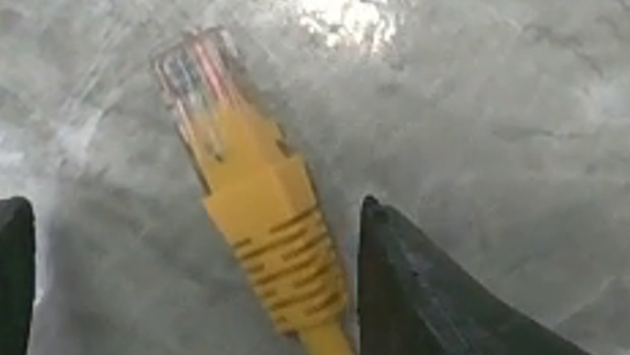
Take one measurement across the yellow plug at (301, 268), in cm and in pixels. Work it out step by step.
Real size ≈ 1.3 cm
Edges: (256, 294), (335, 250)
Apparent size = √((335 − 256)² + (294 − 250)²) = 90 px
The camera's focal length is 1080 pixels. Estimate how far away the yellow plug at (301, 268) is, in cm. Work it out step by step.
Distance from the camera = focal length × real size ÷ apparent size = 1080 × 1.3 ÷ 90 = 15.6 cm
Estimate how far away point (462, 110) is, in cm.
15.7
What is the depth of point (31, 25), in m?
0.163
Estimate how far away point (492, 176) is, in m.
0.157
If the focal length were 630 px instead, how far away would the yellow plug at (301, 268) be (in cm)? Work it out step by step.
Distance from the camera = focal length × real size ÷ apparent size = 630 × 1.3 ÷ 90 = 9.1 cm
